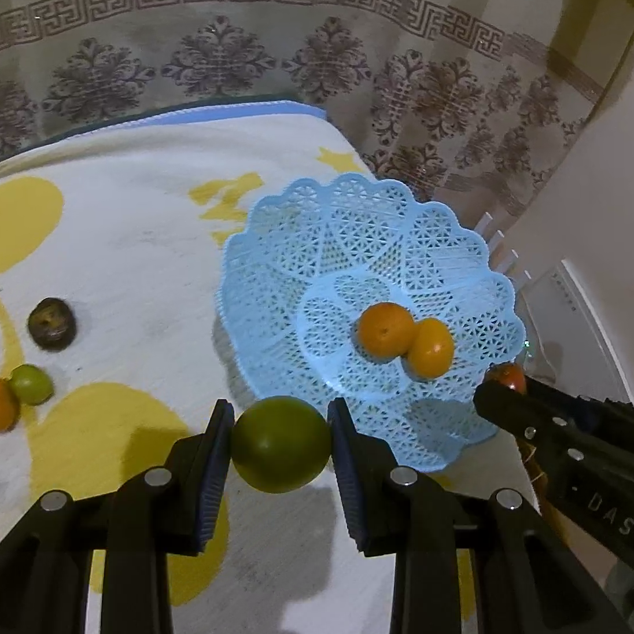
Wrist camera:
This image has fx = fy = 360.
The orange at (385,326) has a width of 0.040 m.
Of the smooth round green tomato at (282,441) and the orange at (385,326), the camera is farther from the orange.
